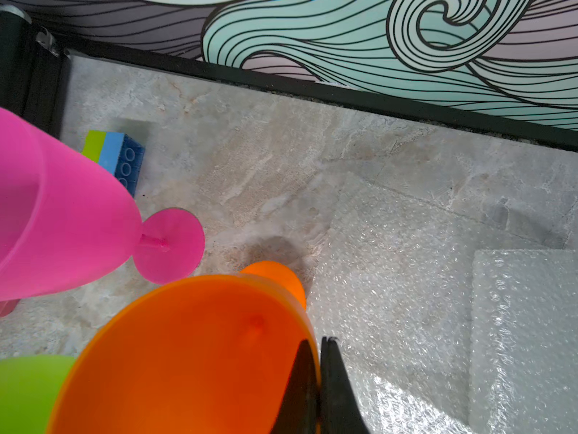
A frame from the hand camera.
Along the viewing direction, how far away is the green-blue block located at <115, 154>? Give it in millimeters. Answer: I'd estimate 263 mm.
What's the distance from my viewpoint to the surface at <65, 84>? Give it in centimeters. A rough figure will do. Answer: 31 cm from the camera.
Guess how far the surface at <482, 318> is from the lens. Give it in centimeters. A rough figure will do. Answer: The depth is 21 cm.
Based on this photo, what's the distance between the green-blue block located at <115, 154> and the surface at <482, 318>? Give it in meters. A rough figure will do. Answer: Approximately 0.39 m.
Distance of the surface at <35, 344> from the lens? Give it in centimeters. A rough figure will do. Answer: 26 cm, roughly.
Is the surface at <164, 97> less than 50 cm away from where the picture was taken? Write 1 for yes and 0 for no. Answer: 1
